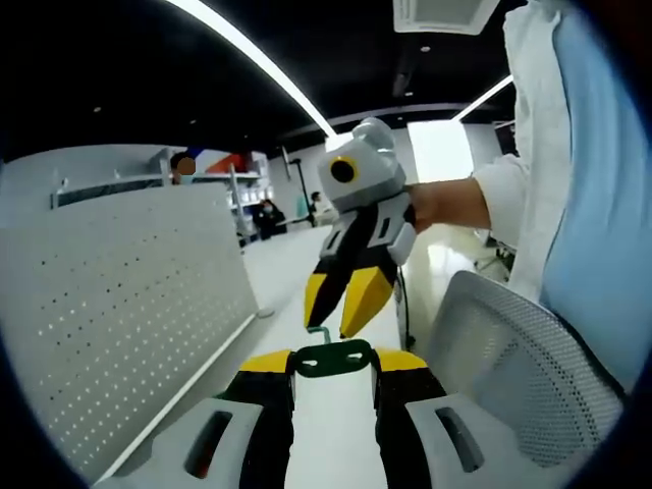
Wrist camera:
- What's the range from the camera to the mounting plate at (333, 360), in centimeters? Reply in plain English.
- From the lens, the mounting plate at (333, 360) is about 10.6 centimeters away.
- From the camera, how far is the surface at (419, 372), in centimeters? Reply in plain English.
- The surface at (419, 372) lies at roughly 7.3 centimeters from the camera.
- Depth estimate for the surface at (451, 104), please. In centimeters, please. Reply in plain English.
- In camera coordinates, the surface at (451, 104) has a depth of 359.1 centimeters.
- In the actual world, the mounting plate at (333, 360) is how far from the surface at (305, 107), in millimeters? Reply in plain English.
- Straight-line distance, the mounting plate at (333, 360) to the surface at (305, 107): 3747 millimeters.
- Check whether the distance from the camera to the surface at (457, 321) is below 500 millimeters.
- Yes.
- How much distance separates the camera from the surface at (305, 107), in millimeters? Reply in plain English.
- The distance from the camera to the surface at (305, 107) is 2979 millimeters.
